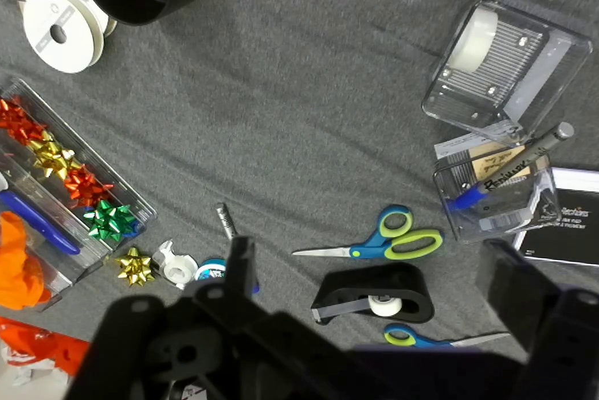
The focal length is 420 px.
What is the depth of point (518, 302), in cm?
13.4
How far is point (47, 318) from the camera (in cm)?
86.5
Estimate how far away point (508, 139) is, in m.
0.417
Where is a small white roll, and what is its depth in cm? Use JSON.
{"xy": [471, 49], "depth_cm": 38.1}
